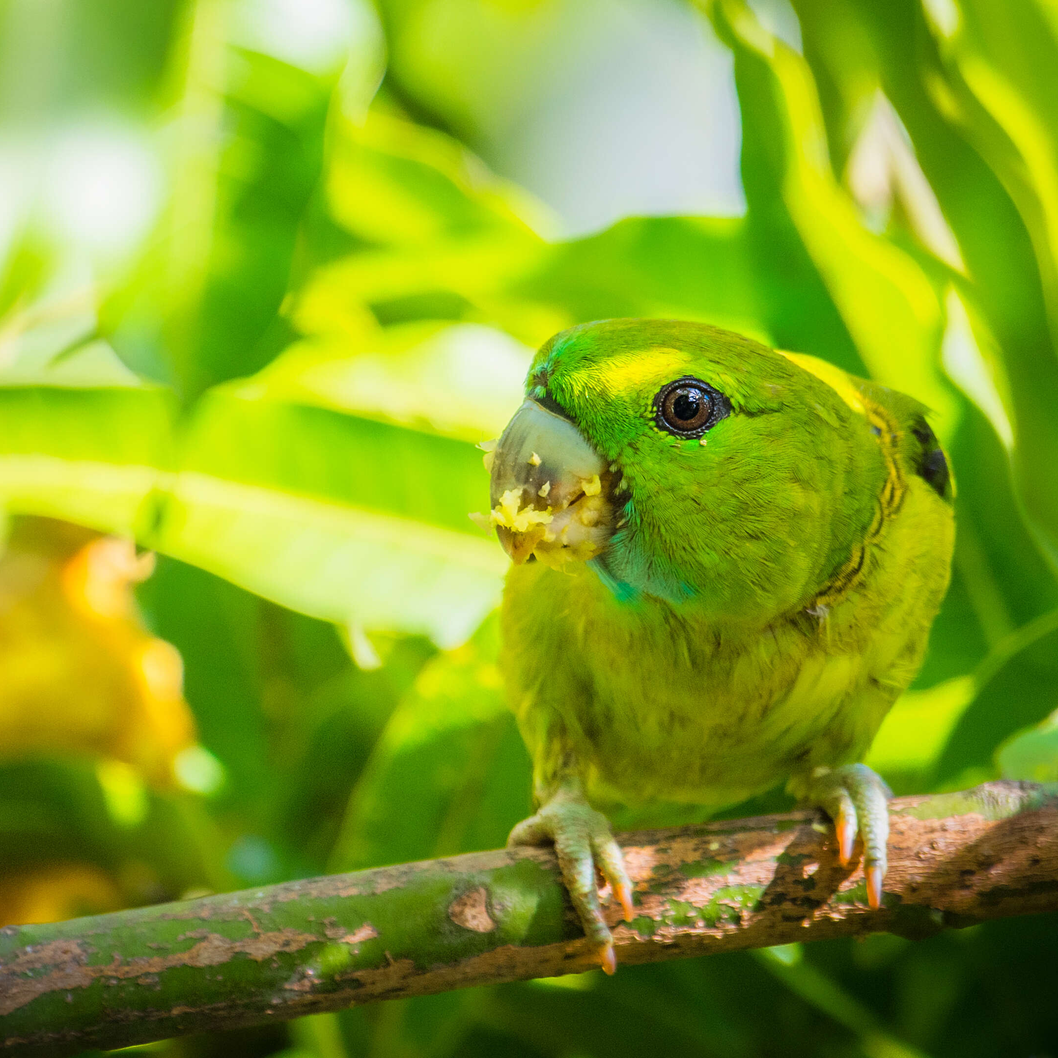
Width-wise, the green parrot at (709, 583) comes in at 51 millimeters.
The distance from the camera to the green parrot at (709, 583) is 179 millimeters.
